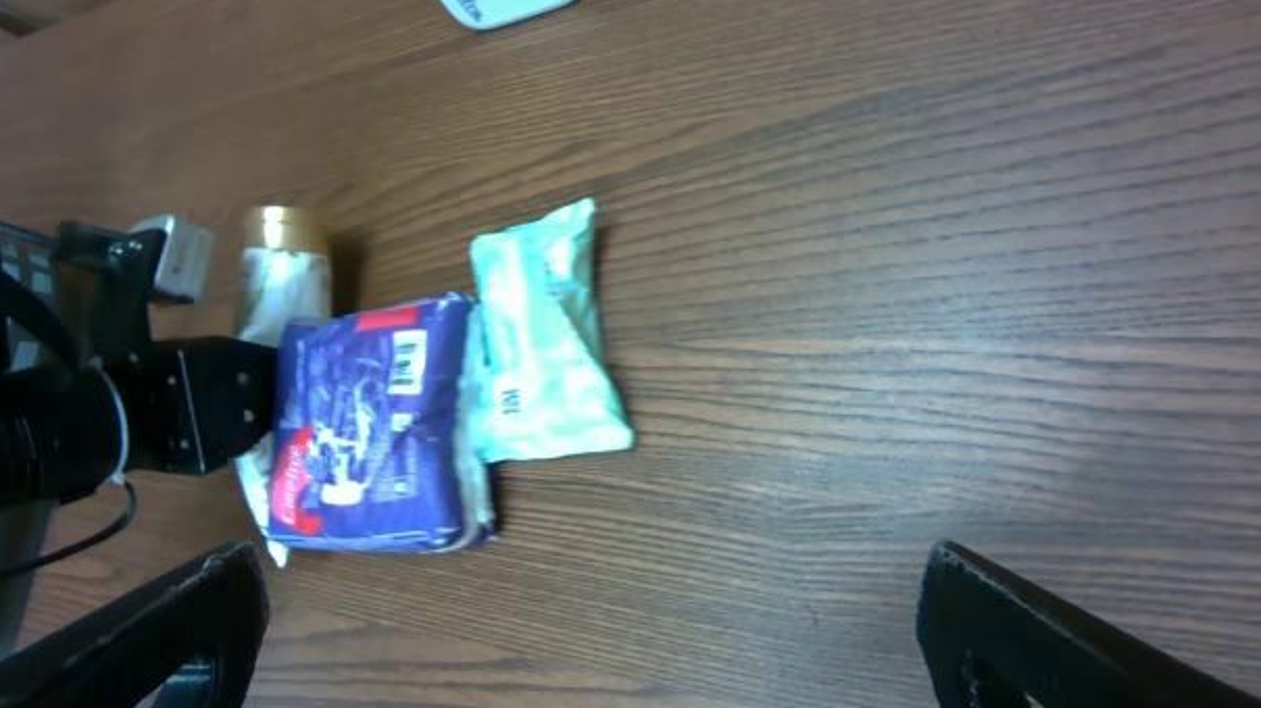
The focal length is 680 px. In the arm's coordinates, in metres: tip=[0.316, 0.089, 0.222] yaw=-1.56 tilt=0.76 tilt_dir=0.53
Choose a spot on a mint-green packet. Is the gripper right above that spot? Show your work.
Mint-green packet: pixel (549, 415)
Where the gripper would land: (810, 509)
Offset right in the picture ≈ -0.119 m
Offset up in the picture ≈ 0.043 m
Picture right, in the arm's axes = (cos(yaw), sin(yaw)) = (cos(-1.56), sin(-1.56)) = (0.011, -1.000)
Picture up, in the arm's axes = (-sin(yaw), cos(yaw)) = (1.000, 0.011)
Move = offset right · picture right + offset up · picture up = -0.119 · (0.011, -1.000) + 0.043 · (1.000, 0.011) = (0.042, 0.119) m
New position = tip + move = (0.316, 0.089) + (0.042, 0.119) = (0.358, 0.208) m
Length of the move = √(0.042² + 0.119²) = 0.126 m
Lined up (within 0.02 m)? 0.126 ≥ 0.02, so no
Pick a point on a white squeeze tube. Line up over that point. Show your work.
White squeeze tube: pixel (286, 257)
Where the gripper would land: (810, 509)
Offset right in the picture ≈ -0.278 m
Offset up in the picture ≈ 0.137 m
Picture right, in the arm's axes = (cos(yaw), sin(yaw)) = (cos(-1.56), sin(-1.56)) = (0.011, -1.000)
Picture up, in the arm's axes = (-sin(yaw), cos(yaw)) = (1.000, 0.011)
Move = offset right · picture right + offset up · picture up = -0.278 · (0.011, -1.000) + 0.137 · (1.000, 0.011) = (0.134, 0.280) m
New position = tip + move = (0.316, 0.089) + (0.134, 0.280) = (0.450, 0.369) m
Length of the move = √(0.134² + 0.280²) = 0.310 m
Lined up to begin with (within 0.02 m)? 0.310 ≥ 0.02, so no
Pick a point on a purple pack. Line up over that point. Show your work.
Purple pack: pixel (369, 496)
Where the gripper would land: (810, 509)
Offset right in the picture ≈ -0.203 m
Offset up in the picture ≈ 0.002 m
Picture right, in the arm's axes = (cos(yaw), sin(yaw)) = (cos(-1.56), sin(-1.56)) = (0.011, -1.000)
Picture up, in the arm's axes = (-sin(yaw), cos(yaw)) = (1.000, 0.011)
Move = offset right · picture right + offset up · picture up = -0.203 · (0.011, -1.000) + 0.002 · (1.000, 0.011) = (0.000, 0.203) m
New position = tip + move = (0.316, 0.089) + (0.000, 0.203) = (0.316, 0.292) m
Length of the move = √(0.000² + 0.203²) = 0.203 m
Lined up to begin with (within 0.02 m)? 0.203 ≥ 0.02, so no
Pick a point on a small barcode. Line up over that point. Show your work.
Small barcode: pixel (411, 340)
Where the gripper would land: (810, 509)
Offset right in the picture ≈ -0.181 m
Offset up in the picture ≈ 0.080 m
Picture right, in the arm's axes = (cos(yaw), sin(yaw)) = (cos(-1.56), sin(-1.56)) = (0.011, -1.000)
Picture up, in the arm's axes = (-sin(yaw), cos(yaw)) = (1.000, 0.011)
Move = offset right · picture right + offset up · picture up = -0.181 · (0.011, -1.000) + 0.080 · (1.000, 0.011) = (0.078, 0.182) m
New position = tip + move = (0.316, 0.089) + (0.078, 0.182) = (0.394, 0.271) m
Length of the move = √(0.078² + 0.182²) = 0.198 m
Lined up to begin with (within 0.02 m)? 0.198 ≥ 0.02, so no
